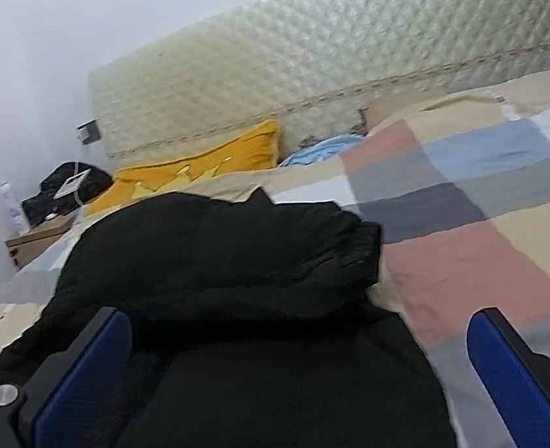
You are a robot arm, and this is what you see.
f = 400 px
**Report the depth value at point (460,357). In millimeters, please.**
339 mm

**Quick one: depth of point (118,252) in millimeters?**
444 mm

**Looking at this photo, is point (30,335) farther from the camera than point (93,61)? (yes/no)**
No

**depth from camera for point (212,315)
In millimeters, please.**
389 mm

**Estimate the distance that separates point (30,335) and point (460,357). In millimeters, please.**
527 mm

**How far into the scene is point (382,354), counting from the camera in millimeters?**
335 mm

